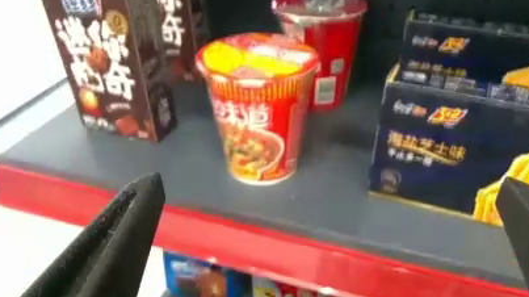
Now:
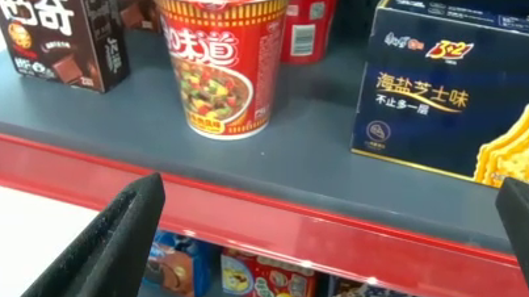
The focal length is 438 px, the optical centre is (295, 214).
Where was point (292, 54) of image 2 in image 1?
[316, 102]
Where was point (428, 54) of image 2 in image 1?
[430, 117]
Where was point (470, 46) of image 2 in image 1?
[465, 112]
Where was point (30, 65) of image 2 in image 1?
[95, 120]
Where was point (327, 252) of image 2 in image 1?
[345, 281]
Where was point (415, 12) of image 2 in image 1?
[418, 84]
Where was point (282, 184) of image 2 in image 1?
[309, 224]
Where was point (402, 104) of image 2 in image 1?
[410, 156]
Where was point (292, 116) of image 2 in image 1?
[316, 159]
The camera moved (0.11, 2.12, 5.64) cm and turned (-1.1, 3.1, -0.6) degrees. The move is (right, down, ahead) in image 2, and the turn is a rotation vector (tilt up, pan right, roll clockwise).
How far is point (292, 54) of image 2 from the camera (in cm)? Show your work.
In image 1: (316, 102)
Lens distortion: small
Corrected for the turn = (316, 102) rotated by (1.1, -3.1, 0.6) degrees = (294, 93)
Shift in y = 93 - 54 = 39 px
Pixels from centre = 93 - 214 = -121 px
Depth = (focal length * move down - pixels from centre * move ahead) / shift = (438 * 2.12 - (-121) * 5.64) / 39 = (928.56 - (-682.44)) / 39 = 1611 / 39 = 41.3 cm
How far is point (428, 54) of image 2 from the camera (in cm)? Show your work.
In image 1: (430, 117)
Lens distortion: small
Corrected for the turn = (430, 117) rotated by (1.1, -3.1, 0.6) degrees = (406, 111)
Shift in y = 111 - 54 = 57 px
Pixels from centre = 111 - 214 = -103 px
Depth = (focal length * move down - pixels from centre * move ahead) / shift = (438 * 2.12 - (-103) * 5.64) / 57 = (928.56 - (-580.92)) / 57 = 1509.48 / 57 = 26.5 cm
